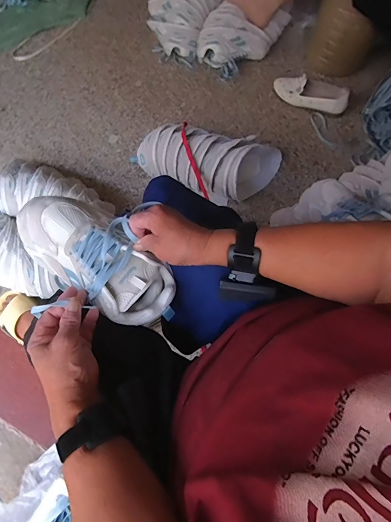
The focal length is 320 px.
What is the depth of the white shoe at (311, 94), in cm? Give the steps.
Opposite edges: (273, 84), (348, 100)
Physical span across the line of sight ≈ 26.2 cm
Span in pixels = √((348 − 273)² + (100 − 84)²) = 77 px
Distance = focal length × physical span ÷ span in pixels = 320 × 26.2 ÷ 77 = 108.9 cm
